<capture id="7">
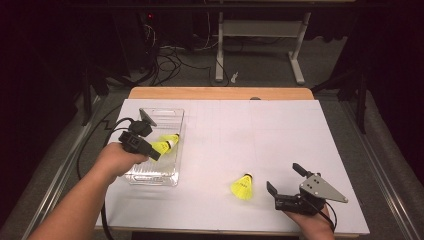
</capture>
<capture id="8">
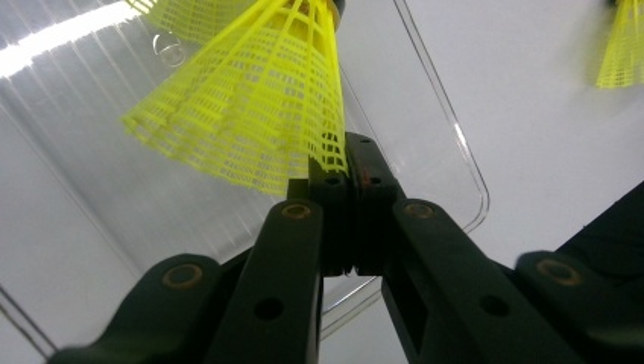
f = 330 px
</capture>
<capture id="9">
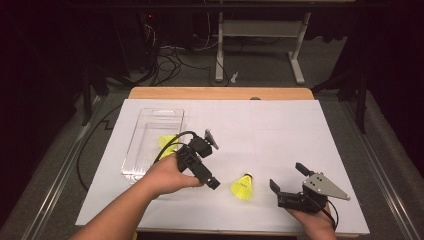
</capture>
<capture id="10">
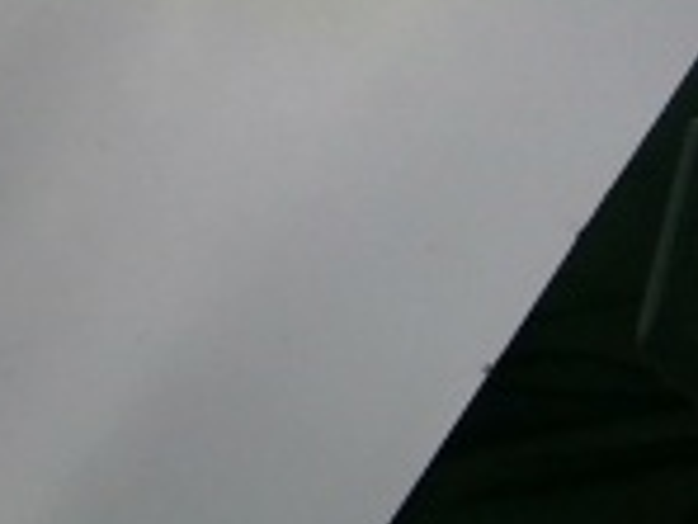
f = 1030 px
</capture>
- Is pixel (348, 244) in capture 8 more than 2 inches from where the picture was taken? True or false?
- true
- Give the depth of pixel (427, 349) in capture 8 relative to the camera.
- 2.5 inches
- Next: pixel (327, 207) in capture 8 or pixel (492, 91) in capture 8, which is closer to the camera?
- pixel (327, 207) in capture 8
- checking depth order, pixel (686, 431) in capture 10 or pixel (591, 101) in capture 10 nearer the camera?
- pixel (591, 101) in capture 10
